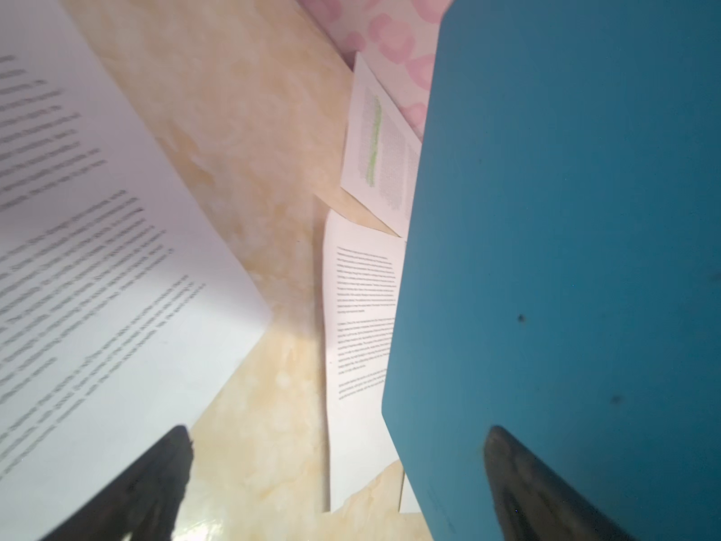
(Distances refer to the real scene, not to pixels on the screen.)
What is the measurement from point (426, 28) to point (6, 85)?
43.5cm

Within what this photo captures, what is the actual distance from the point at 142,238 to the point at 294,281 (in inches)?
5.33

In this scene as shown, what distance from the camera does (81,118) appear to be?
0.548 ft

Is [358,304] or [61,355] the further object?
[358,304]

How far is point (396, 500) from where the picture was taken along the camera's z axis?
416 mm

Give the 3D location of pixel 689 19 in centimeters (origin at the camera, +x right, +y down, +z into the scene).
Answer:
(7.7, -5.5, 7.8)

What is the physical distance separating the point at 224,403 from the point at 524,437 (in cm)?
19.9

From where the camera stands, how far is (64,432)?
14.8 centimetres

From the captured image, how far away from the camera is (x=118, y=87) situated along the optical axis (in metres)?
0.185

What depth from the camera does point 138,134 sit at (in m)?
0.192

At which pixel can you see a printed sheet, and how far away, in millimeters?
(53,281), 151 millimeters

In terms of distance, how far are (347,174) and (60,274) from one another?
30.1cm

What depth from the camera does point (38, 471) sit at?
139 millimetres

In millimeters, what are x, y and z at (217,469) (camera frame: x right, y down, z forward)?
(-106, 137, 215)

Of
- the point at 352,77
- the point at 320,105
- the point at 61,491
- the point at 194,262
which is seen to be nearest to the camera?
the point at 61,491

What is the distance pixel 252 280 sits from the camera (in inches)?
10.05

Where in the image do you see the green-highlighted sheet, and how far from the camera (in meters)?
[381,145], 0.469 meters

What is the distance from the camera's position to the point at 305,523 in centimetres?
27.8

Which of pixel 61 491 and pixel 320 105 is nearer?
pixel 61 491
